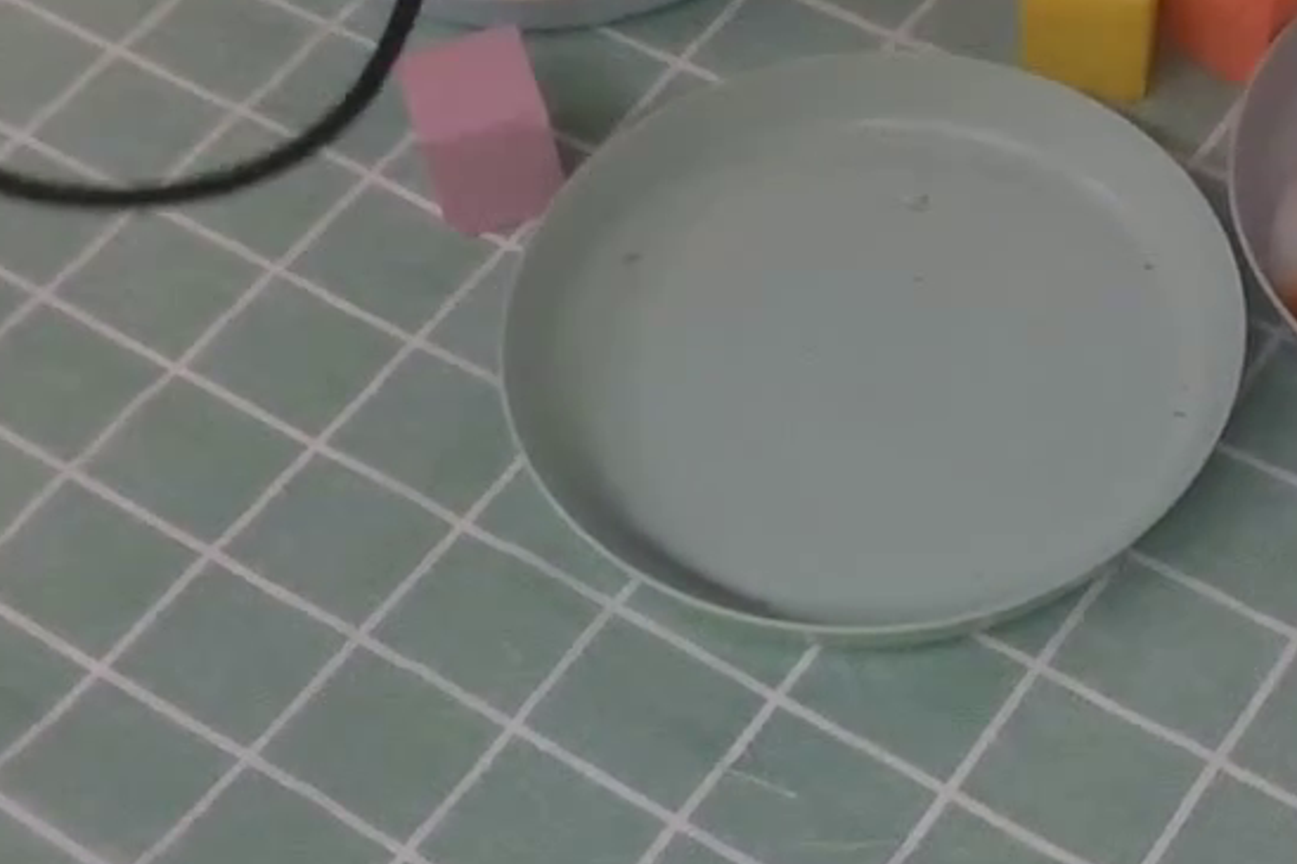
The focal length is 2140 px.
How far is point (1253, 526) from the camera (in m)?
0.523
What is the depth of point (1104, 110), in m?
0.566
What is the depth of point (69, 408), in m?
0.563
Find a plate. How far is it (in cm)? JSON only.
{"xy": [874, 323], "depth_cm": 55.7}
